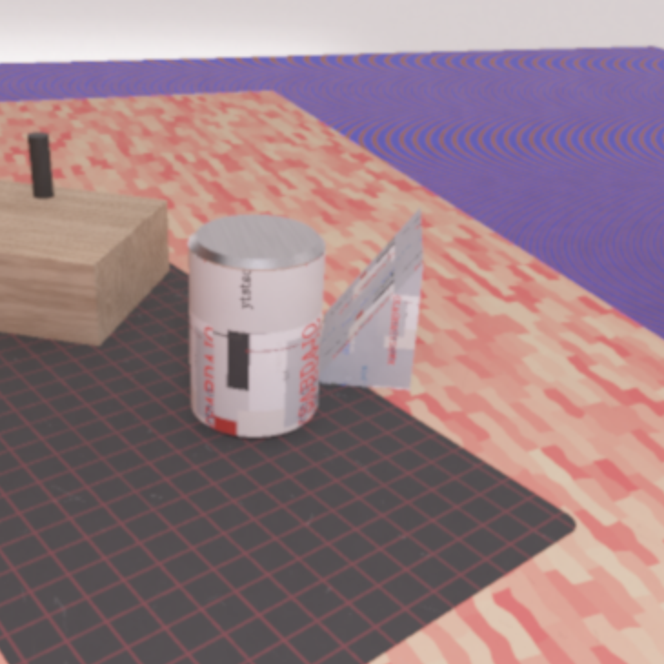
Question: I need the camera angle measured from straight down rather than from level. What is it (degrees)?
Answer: About 63 degrees

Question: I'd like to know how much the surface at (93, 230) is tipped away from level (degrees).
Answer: About 0 degrees

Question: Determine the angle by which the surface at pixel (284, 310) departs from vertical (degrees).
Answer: About 0 degrees

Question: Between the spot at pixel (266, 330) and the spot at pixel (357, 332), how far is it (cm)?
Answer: About 9.4 centimeters

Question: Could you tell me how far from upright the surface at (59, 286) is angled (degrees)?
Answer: About 0 degrees

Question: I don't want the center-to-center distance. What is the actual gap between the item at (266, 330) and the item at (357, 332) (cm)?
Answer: About 1.2 centimeters

